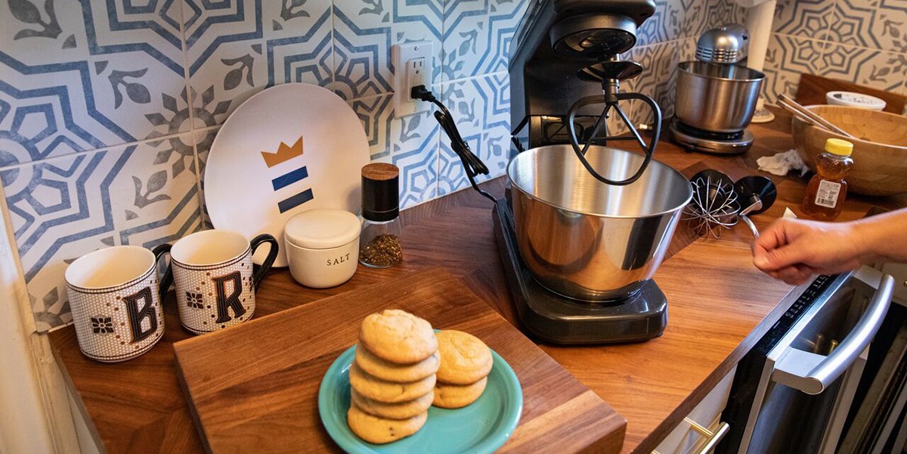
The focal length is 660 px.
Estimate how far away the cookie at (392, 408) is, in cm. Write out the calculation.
Edges: (351, 402), (432, 402)
Actual span ≈ 7.7 cm
Span in the image = 432 - 351 = 81 px
Depth = focal length · actual span / span in the image = 660 · 7.7 / 81 = 62.7 cm
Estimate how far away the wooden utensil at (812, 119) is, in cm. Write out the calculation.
Edges: (778, 95), (851, 138)
Actual span ≈ 17.4 cm
Span in the image = √((851 - 778)² + (138 - 95)²) = 85 px
Depth = focal length · actual span / span in the image = 660 · 17.4 / 85 = 135.1 cm
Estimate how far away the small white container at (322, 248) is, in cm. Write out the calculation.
Edges: (323, 208), (323, 288)
Actual span ≈ 11.2 cm
Span in the image = 288 - 208 = 80 px
Depth = focal length · actual span / span in the image = 660 · 11.2 / 80 = 92.4 cm
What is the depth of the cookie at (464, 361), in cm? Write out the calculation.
Edges: (439, 358), (493, 358)
Actual span ≈ 5.6 cm
Span in the image = 493 - 439 = 54 px
Depth = focal length · actual span / span in the image = 660 · 5.6 / 54 = 68.4 cm
